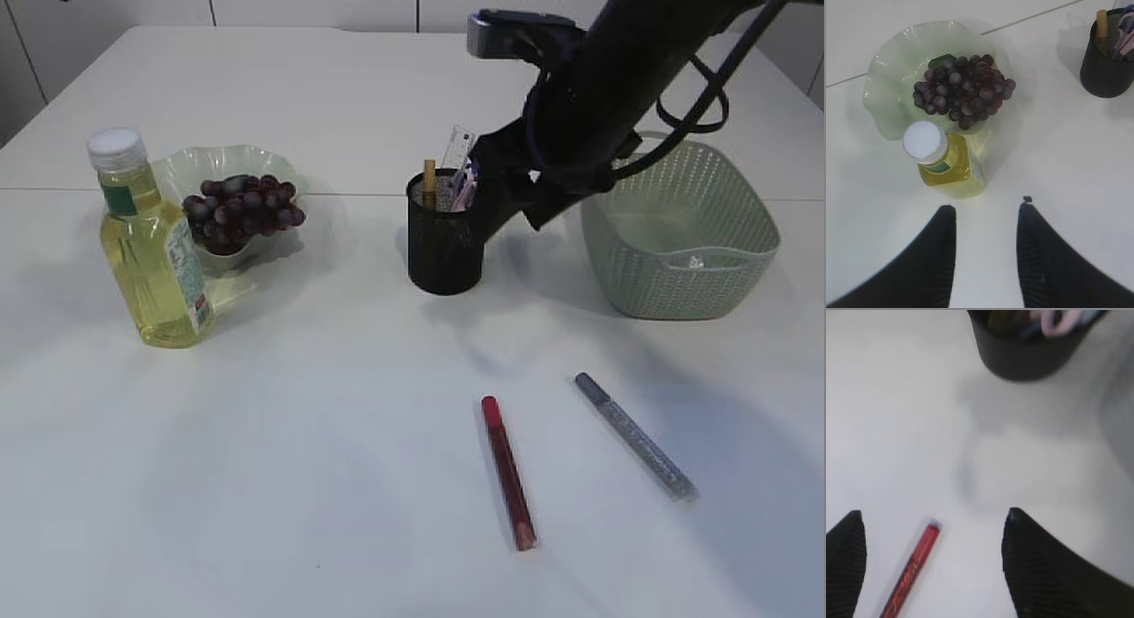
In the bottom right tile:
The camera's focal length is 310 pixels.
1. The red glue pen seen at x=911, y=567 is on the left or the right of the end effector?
left
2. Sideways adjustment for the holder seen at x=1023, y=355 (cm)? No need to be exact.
5 cm right
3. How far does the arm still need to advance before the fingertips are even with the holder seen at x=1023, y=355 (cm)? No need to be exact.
8 cm
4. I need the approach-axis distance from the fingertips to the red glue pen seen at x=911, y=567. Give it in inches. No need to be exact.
4 in
